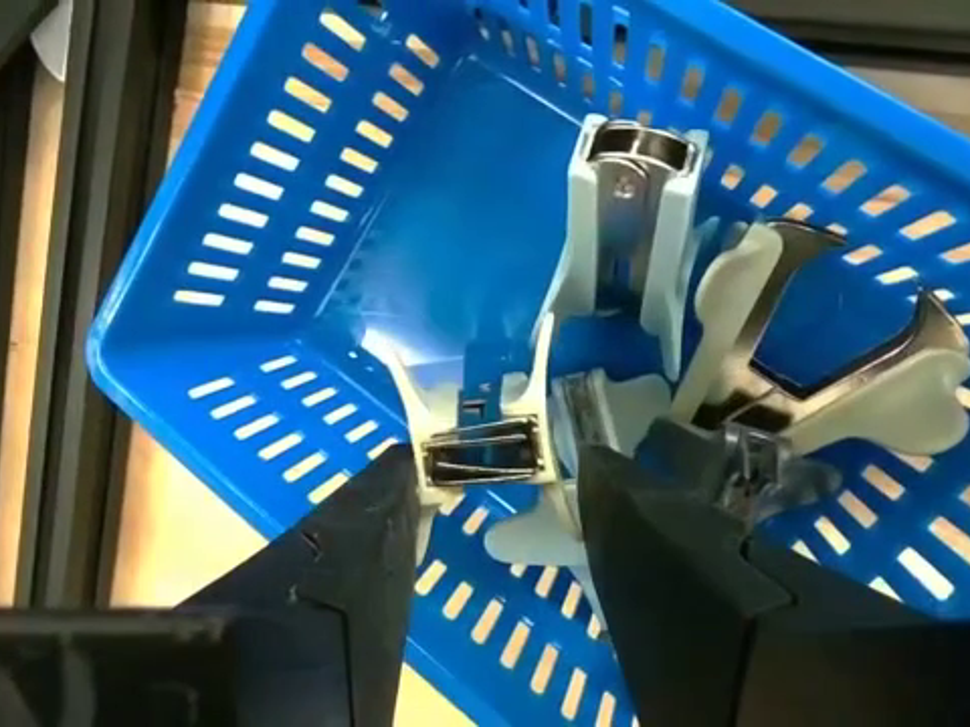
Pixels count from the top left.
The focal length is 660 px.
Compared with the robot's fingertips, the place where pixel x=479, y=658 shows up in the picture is lower.
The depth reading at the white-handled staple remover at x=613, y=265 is 122mm.
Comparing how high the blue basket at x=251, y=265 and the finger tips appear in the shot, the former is higher.
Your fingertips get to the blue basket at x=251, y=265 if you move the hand 52mm to the left, 27mm up and 50mm forward.
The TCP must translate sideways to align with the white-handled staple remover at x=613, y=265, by 23mm to the right.
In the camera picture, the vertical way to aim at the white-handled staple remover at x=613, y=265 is up.
